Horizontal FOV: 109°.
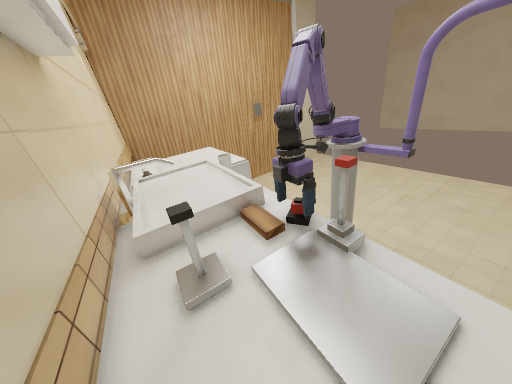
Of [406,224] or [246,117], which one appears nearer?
[406,224]

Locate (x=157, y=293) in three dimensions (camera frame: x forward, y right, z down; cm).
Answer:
(36.8, -19.6, 20.2)

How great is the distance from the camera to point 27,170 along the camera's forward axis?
0.30m

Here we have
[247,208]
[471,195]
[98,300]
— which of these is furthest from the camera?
[471,195]

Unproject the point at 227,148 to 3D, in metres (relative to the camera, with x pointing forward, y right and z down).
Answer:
(2.850, -0.439, -0.671)

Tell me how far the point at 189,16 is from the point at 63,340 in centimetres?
295.2

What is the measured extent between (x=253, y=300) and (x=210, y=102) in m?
2.68

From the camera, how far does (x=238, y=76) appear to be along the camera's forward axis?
8.568ft

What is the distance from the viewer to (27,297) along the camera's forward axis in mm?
213

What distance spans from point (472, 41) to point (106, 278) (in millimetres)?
6029

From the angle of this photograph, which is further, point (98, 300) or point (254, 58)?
point (254, 58)

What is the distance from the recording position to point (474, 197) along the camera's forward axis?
6.163 ft

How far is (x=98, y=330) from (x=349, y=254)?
1.510 ft

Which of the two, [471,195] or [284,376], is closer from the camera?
[284,376]

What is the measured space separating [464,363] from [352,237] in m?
0.20

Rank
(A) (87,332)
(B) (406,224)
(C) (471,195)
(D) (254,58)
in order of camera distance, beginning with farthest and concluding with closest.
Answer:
1. (D) (254,58)
2. (C) (471,195)
3. (B) (406,224)
4. (A) (87,332)

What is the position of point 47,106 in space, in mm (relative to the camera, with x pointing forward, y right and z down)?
(477, -538, -221)

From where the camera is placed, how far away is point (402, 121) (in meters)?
4.71

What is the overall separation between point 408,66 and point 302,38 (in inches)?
224.74

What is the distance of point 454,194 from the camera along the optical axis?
1973mm

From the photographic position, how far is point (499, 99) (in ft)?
11.08

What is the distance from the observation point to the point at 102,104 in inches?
61.71

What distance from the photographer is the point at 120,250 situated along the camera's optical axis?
511 mm
